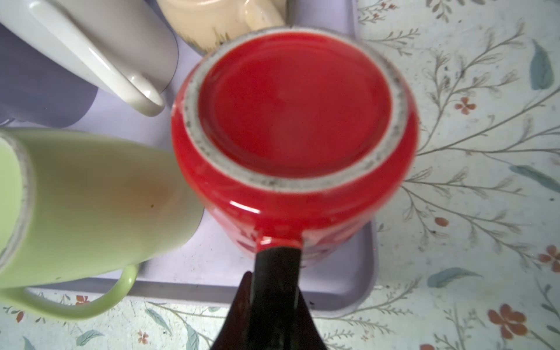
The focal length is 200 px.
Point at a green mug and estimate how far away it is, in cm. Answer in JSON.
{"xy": [100, 206], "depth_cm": 9.5}
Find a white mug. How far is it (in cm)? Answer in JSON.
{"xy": [108, 39], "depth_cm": 13.7}
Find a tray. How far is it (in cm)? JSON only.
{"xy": [195, 275], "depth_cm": 16.2}
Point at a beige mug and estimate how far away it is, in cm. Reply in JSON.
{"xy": [207, 22], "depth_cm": 11.6}
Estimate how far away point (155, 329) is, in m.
0.167
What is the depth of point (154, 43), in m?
0.170
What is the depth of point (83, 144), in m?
0.099
